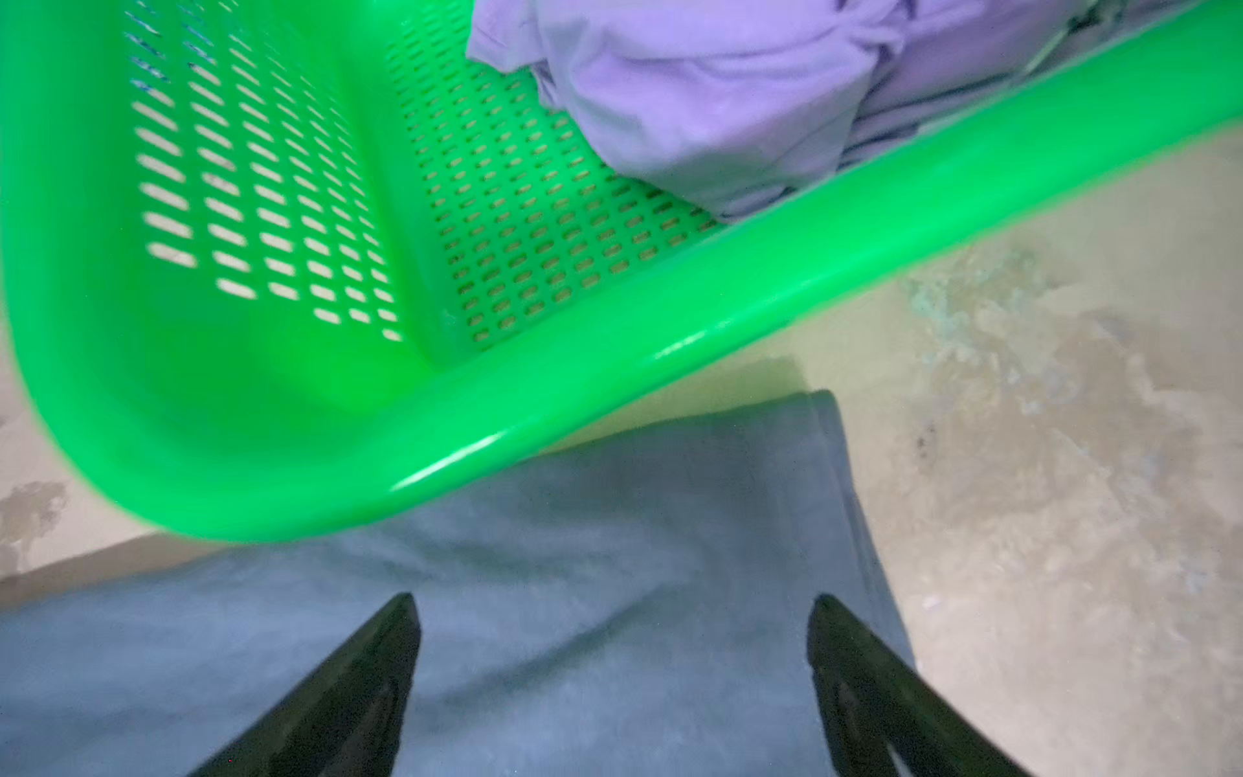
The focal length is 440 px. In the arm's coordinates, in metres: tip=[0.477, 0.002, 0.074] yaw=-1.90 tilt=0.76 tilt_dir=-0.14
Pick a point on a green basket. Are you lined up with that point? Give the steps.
Green basket: pixel (343, 281)
Going straight down, the gripper lands at: (637, 592)
Gap right in the picture ≈ -0.087 m
Gap up in the picture ≈ 0.091 m
Picture right, in the arm's axes = (cos(yaw), sin(yaw)) = (cos(-1.90), sin(-1.90)) = (-0.323, -0.946)
Picture up, in the arm's axes = (-sin(yaw), cos(yaw)) = (0.946, -0.323)
Move = gap right × picture right + gap up × picture up = -0.087 × (-0.323, -0.946) + 0.091 × (0.946, -0.323) = (0.114, 0.053) m
Target = tip + move = (0.477, 0.002) + (0.114, 0.053) = (0.591, 0.055) m
Length of the move = √(0.114² + 0.053²) = 0.126 m
Lined up (within 0.02 m)? 0.126 ≥ 0.02, so no
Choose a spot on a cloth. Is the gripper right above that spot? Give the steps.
Cloth: pixel (619, 575)
Going straight down, the gripper lands at: (637, 592)
Gap right in the picture ≈ -0.006 m
Gap up in the picture ≈ 0.004 m
Picture right, in the arm's axes = (cos(yaw), sin(yaw)) = (cos(-1.90), sin(-1.90)) = (-0.323, -0.946)
Picture up, in the arm's axes = (-sin(yaw), cos(yaw)) = (0.946, -0.323)
Move = gap right × picture right + gap up × picture up = -0.006 × (-0.323, -0.946) + 0.004 × (0.946, -0.323) = (0.006, 0.004) m
Target = tip + move = (0.477, 0.002) + (0.006, 0.004) = (0.483, 0.006) m
Length of the move = √(0.006² + 0.004²) = 0.007 m
Lined up (within 0.02 m)? 0.007 < 0.02, so yes
